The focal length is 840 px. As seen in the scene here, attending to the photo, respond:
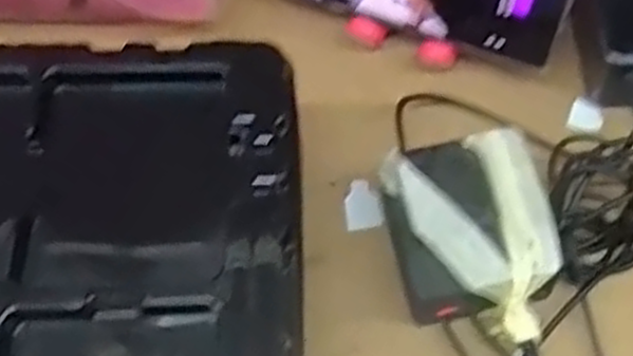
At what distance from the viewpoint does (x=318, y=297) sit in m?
0.429

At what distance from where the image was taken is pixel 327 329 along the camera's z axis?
42.1cm

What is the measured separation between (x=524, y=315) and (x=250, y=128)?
151mm

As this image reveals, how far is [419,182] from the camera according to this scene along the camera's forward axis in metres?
0.386

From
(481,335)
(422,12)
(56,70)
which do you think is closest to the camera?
(56,70)

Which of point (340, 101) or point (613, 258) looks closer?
point (613, 258)

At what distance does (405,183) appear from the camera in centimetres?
38.8

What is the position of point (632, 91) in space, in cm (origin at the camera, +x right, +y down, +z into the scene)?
(16.7, -4.6, 43.1)

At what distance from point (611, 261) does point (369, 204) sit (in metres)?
0.128

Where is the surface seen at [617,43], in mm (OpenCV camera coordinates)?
(163, -72, 438)

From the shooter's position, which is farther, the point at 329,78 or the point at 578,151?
the point at 329,78

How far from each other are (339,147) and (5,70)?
0.178 metres

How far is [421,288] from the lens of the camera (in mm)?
389

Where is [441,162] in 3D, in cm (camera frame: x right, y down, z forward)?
(6.0, -0.8, 40.0)

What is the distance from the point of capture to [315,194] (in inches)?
17.77

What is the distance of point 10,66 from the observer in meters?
0.369

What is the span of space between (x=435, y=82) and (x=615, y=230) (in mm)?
131

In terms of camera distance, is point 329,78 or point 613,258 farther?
point 329,78

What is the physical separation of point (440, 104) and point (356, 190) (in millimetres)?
68

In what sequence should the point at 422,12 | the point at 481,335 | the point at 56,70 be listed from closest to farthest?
the point at 56,70
the point at 481,335
the point at 422,12

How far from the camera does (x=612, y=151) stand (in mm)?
412

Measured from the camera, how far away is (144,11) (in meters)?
0.448

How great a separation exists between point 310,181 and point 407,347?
102 millimetres
